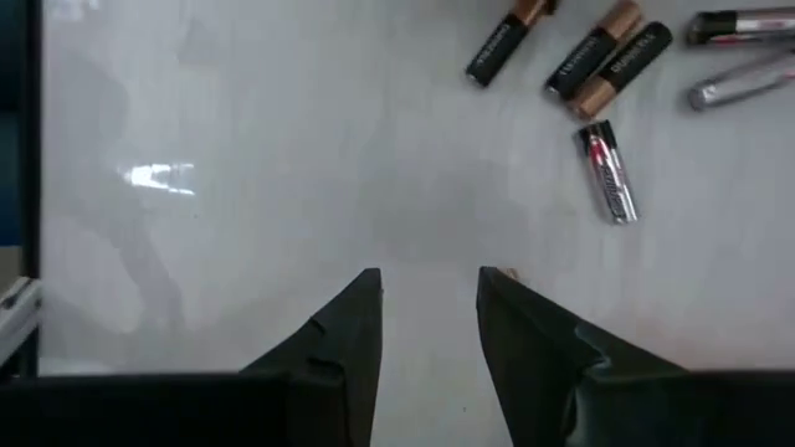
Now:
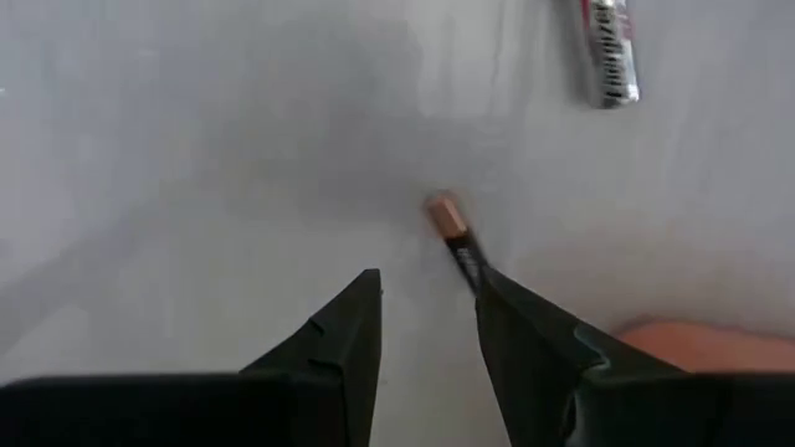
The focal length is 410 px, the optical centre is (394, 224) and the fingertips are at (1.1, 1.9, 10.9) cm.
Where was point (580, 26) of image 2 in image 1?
[595, 176]
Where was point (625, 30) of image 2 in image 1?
[622, 179]
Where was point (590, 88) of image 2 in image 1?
[605, 211]
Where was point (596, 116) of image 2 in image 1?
[614, 228]
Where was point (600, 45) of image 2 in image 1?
[607, 187]
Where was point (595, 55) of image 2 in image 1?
[605, 192]
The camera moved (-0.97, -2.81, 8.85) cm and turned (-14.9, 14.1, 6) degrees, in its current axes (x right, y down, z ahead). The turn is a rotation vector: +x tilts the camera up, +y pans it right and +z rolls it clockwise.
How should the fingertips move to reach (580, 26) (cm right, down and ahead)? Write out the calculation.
In image 1: (595, 176)
Lens distortion: small
With the camera's turn undone = (595, 176) rotated by (14.9, -14.1, -6) degrees = (479, 55)
Shift in x = 479 - 580 = -101 px
Pixels from centre = 479 - 394 = 85 px
Depth = (focal length * move right - pixels from centre * move ahead) / shift = (410 * (-0.97) - 85 * 8.85) / (-101) = (-397.7 - 752.25) / (-101) = -1149.95 / (-101) = 11.4 cm
Right of the camera: about 5.3 cm
Down from the camera: about -5.6 cm
From the fingertips = (right, down, depth) - fingertips = (5.3, -5.6, 11.4) - (1.1, 1.9, 10.9) = (4.2, -7.5, 0.5) cm
Would the fingertips close on that exact spot? no
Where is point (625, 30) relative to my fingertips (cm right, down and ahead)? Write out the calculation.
In image 1: (622, 179)
Lens distortion: small
With the camera's turn undone = (622, 179) rotated by (14.9, -14.1, -6) degrees = (503, 57)
Shift in x = 503 - 625 = -122 px
Pixels from centre = 503 - 394 = 109 px
Depth = (focal length * move right - pixels from centre * move ahead) / shift = (410 * (-0.97) - 109 * 8.85) / (-122) = (-397.7 - 964.65) / (-122) = -1362.35 / (-122) = 11.2 cm
Right of the camera: about 6.5 cm
Down from the camera: about -5.3 cm
From the fingertips = (right, down, depth) - fingertips = (6.5, -5.3, 11.2) - (1.1, 1.9, 10.9) = (5.4, -7.2, 0.3) cm
Would the fingertips close on that exact spot? no
